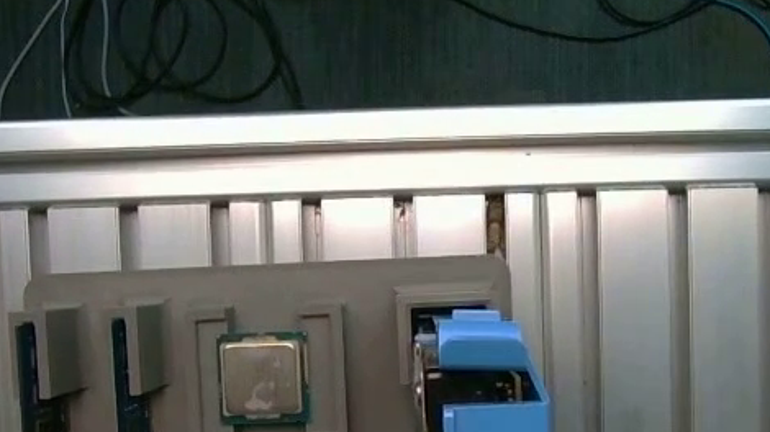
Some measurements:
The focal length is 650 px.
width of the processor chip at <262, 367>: 3.4 cm
